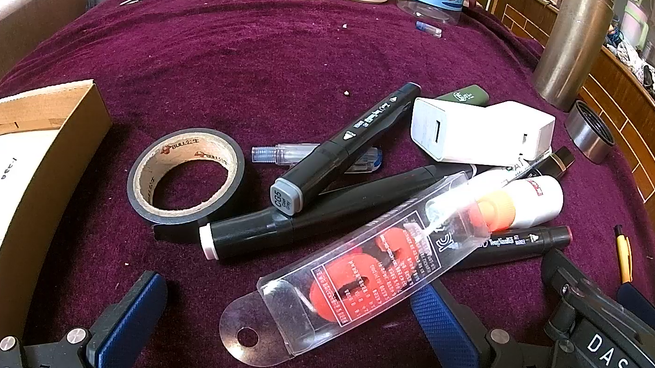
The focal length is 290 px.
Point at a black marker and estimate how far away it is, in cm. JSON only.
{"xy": [308, 177], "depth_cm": 10.7}
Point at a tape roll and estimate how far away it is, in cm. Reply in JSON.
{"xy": [192, 144], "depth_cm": 14.0}
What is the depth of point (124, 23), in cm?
29.9
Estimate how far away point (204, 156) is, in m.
0.146
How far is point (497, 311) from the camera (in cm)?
9.6
